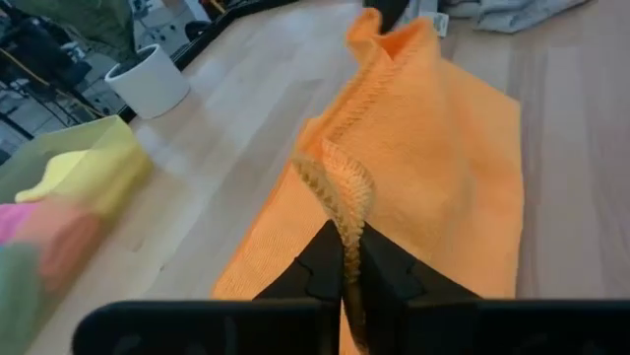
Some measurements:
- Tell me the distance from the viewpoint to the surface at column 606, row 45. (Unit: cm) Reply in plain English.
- Estimated at 24.0 cm.
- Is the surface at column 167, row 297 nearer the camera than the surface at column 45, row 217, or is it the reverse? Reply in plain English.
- The surface at column 167, row 297 is nearer the lens.
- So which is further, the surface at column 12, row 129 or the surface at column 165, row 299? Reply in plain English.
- The surface at column 12, row 129, it's more distant.
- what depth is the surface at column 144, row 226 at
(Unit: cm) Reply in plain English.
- About 31.3 cm.
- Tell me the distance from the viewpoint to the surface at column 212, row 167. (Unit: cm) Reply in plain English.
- Its depth is about 33.7 cm.
